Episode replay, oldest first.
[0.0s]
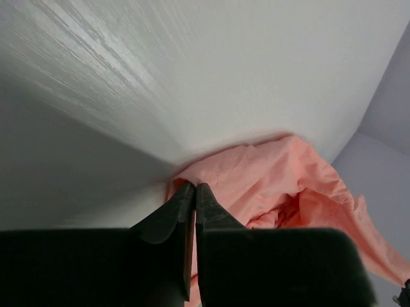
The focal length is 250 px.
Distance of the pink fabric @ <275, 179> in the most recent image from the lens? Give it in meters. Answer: Roughly 0.25 m
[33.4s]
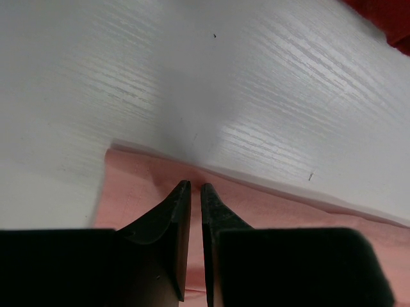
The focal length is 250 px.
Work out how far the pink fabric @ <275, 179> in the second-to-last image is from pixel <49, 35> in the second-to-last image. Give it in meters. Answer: Roughly 0.23 m
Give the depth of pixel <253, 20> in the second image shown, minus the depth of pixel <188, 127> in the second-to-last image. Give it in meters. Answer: -0.02 m
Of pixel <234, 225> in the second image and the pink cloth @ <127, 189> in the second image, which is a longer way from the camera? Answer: The pink cloth @ <127, 189> in the second image
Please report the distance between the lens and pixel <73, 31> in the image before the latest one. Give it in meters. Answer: Roughly 0.07 m
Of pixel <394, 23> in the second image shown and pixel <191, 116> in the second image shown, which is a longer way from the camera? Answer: Pixel <191, 116> in the second image shown
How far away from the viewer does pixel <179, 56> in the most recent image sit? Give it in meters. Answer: Roughly 0.12 m
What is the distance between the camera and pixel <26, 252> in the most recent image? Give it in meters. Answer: Roughly 0.03 m
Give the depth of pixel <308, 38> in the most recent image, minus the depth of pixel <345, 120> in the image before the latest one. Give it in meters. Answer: -0.43 m
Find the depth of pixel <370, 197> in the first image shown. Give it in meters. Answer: Roughly 0.88 m
